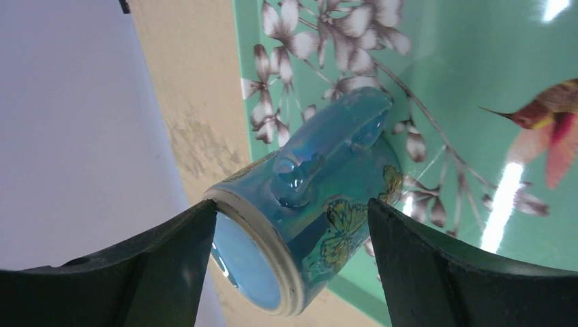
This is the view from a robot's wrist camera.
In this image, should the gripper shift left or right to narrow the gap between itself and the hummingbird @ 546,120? right
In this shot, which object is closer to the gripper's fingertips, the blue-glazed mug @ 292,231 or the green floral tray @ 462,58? the blue-glazed mug
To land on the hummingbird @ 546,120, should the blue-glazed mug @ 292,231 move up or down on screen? up
